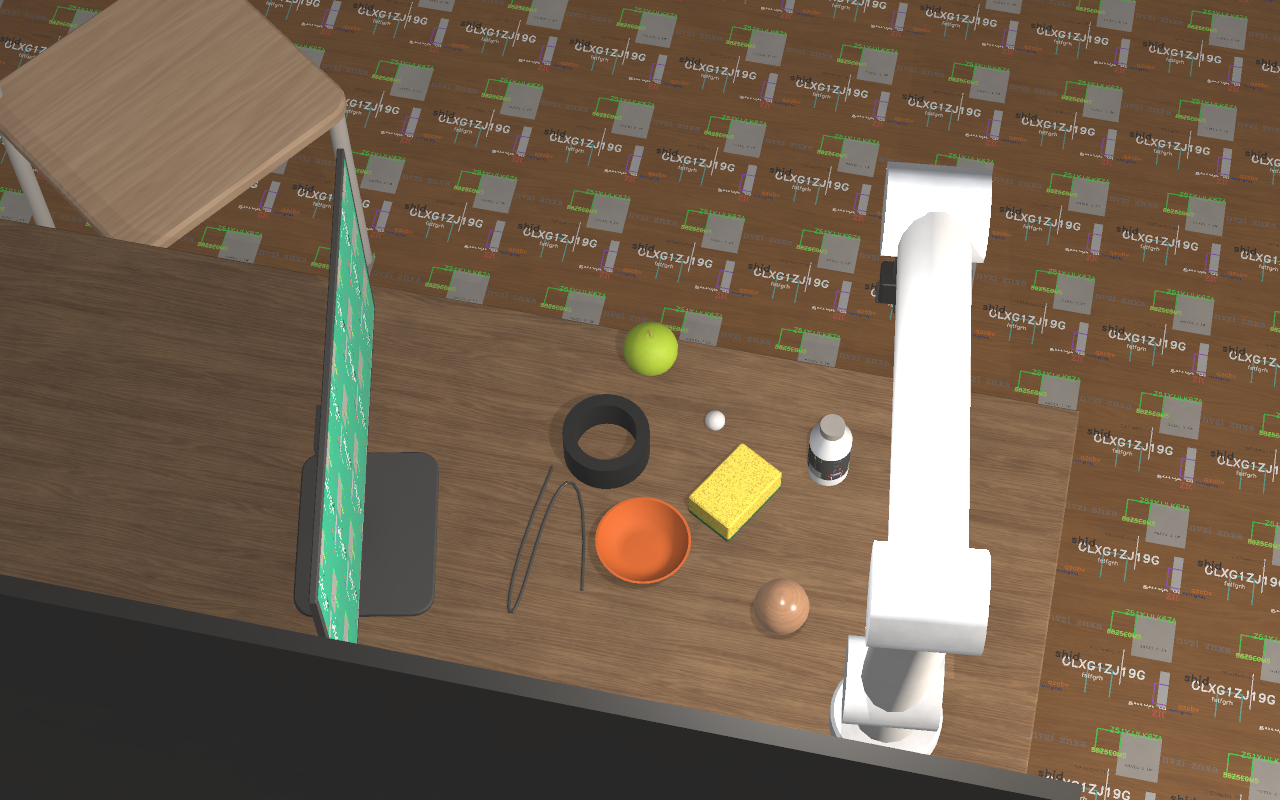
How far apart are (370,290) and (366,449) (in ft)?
0.67

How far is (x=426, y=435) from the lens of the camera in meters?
3.13

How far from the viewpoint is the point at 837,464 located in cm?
304.6

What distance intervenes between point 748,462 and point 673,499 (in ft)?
0.34

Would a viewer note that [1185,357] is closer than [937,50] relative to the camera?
Yes

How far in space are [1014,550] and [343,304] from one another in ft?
2.86

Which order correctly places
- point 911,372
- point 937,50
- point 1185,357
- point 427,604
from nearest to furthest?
point 911,372
point 427,604
point 1185,357
point 937,50

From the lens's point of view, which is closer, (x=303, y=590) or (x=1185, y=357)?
(x=303, y=590)

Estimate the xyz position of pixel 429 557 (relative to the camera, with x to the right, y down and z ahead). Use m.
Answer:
(-0.255, 0.191, 3.040)

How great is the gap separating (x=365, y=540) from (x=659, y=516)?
0.36 metres

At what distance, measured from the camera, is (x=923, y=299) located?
2.53 meters

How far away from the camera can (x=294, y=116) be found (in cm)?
392.2

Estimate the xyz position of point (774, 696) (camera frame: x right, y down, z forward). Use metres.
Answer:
(0.159, 0.350, 2.959)

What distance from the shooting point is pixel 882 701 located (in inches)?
108.19

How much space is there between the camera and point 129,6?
403.0 centimetres

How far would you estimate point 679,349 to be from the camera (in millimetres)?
3190

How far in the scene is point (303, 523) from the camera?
3064 mm
